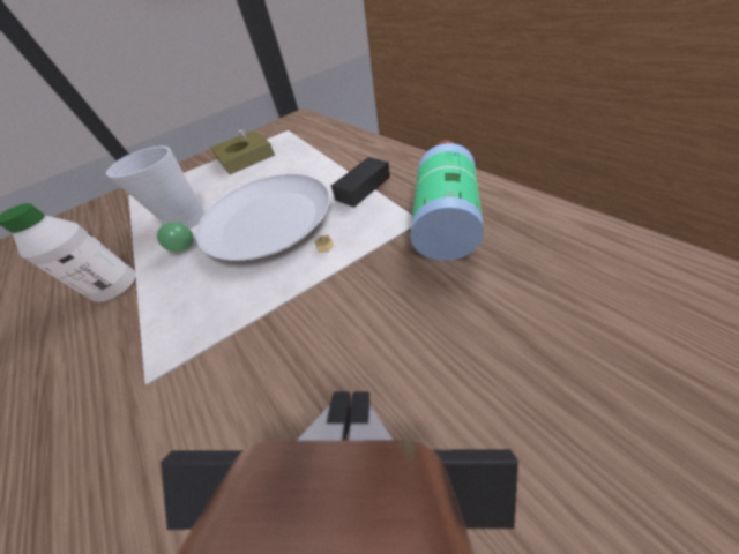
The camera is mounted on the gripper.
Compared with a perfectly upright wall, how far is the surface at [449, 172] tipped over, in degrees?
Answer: 87
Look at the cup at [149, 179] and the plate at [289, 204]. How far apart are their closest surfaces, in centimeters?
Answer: 2
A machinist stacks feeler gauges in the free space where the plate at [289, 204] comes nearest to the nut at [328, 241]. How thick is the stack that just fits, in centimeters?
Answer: 1
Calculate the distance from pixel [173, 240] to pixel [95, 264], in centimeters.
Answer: 8
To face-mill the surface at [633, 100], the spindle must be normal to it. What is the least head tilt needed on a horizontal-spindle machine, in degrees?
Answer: 0
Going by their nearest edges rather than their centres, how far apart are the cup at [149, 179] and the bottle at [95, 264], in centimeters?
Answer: 6
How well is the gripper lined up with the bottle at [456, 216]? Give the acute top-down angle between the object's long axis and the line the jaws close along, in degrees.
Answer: 80
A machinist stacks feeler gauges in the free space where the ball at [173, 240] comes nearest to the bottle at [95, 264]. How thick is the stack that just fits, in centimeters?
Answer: 5
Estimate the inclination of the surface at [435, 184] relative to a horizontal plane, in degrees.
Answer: 20
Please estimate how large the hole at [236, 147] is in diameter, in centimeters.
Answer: 5
